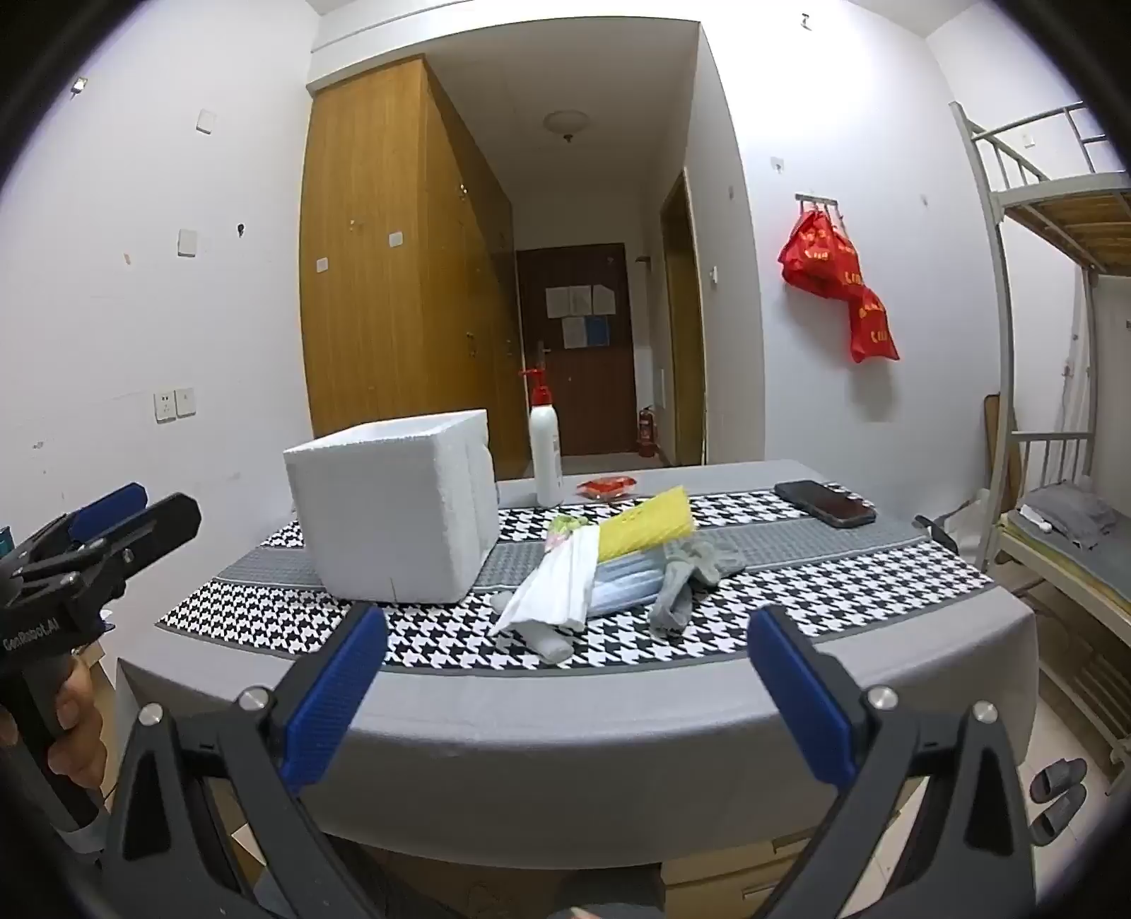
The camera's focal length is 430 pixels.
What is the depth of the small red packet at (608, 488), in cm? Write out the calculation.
Real size ≈ 8.9 cm
Edges: (577, 490), (634, 487)
Size in pixels = sqrt((634 - 577)^2 + (490 - 487)^2) = 57 px
Depth = focal length * real size / size in pixels = 430 * 8.9 / 57 = 67.1 cm
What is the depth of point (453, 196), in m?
1.855
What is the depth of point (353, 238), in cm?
143.9
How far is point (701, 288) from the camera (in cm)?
207.4
